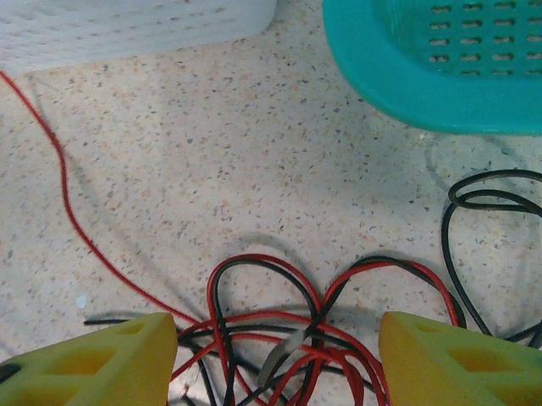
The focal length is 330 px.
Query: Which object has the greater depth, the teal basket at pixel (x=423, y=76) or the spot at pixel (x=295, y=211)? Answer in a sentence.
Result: Of the teal basket at pixel (x=423, y=76) and the spot at pixel (x=295, y=211), the more distant from the viewpoint is the spot at pixel (x=295, y=211).
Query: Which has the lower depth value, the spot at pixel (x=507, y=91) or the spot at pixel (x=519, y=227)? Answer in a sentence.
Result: For the spot at pixel (x=507, y=91) versus the spot at pixel (x=519, y=227), closer to the camera is the spot at pixel (x=507, y=91).
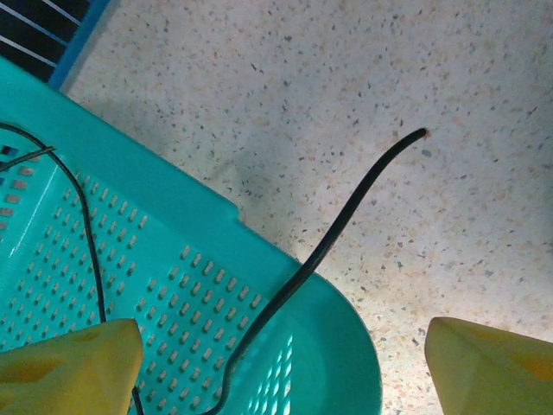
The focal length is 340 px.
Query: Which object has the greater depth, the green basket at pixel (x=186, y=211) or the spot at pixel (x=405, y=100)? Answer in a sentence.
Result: Of the green basket at pixel (x=186, y=211) and the spot at pixel (x=405, y=100), the more distant from the viewpoint is the spot at pixel (x=405, y=100).
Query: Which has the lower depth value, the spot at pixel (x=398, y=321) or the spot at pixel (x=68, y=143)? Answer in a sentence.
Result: For the spot at pixel (x=398, y=321) versus the spot at pixel (x=68, y=143), closer to the camera is the spot at pixel (x=68, y=143).
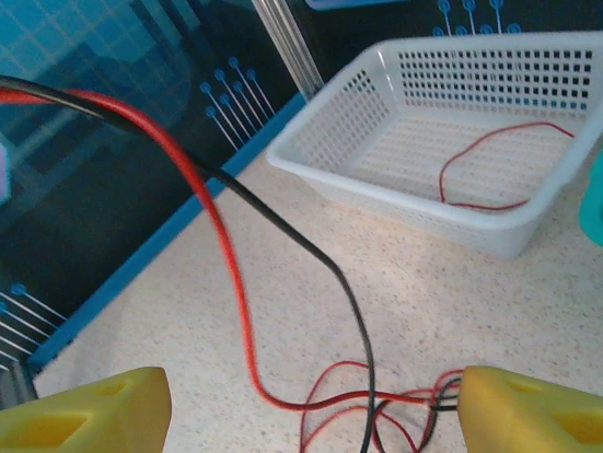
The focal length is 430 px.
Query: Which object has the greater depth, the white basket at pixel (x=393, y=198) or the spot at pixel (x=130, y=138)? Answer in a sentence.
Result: Of the white basket at pixel (x=393, y=198) and the spot at pixel (x=130, y=138), the more distant from the viewpoint is the spot at pixel (x=130, y=138).
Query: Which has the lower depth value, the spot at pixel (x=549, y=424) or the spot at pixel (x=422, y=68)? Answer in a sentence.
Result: For the spot at pixel (x=549, y=424) versus the spot at pixel (x=422, y=68), closer to the camera is the spot at pixel (x=549, y=424).
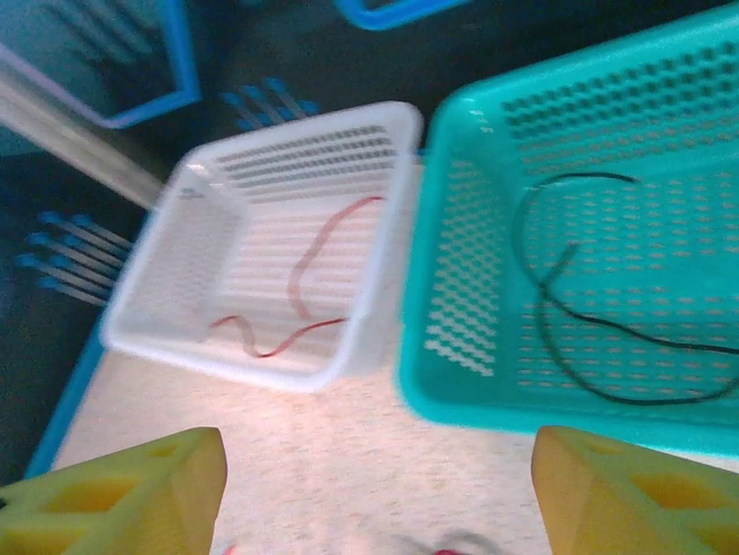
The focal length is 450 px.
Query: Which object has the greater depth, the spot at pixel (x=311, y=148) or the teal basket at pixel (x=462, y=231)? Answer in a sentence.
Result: Of the spot at pixel (x=311, y=148) and the teal basket at pixel (x=462, y=231), the more distant from the viewpoint is the spot at pixel (x=311, y=148).
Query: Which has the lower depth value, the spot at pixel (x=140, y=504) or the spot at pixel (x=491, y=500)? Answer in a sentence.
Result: For the spot at pixel (x=140, y=504) versus the spot at pixel (x=491, y=500), closer to the camera is the spot at pixel (x=140, y=504).
